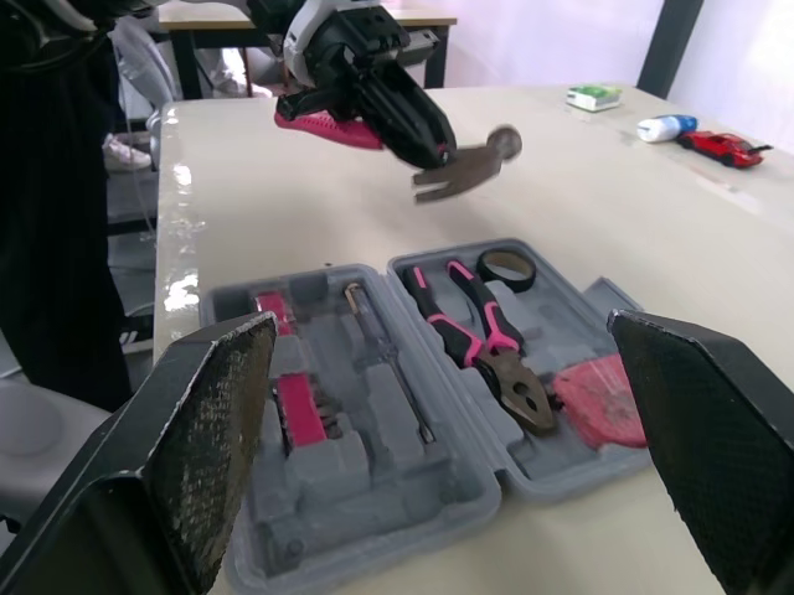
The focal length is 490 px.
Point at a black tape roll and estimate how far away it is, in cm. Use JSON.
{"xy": [503, 265], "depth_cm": 36.5}
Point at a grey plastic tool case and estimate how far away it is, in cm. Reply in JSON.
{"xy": [362, 501], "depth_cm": 22.3}
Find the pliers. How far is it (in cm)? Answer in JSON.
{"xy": [519, 391], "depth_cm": 27.0}
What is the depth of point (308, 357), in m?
0.287
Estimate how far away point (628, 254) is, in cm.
41.7
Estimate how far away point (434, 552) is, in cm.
21.1
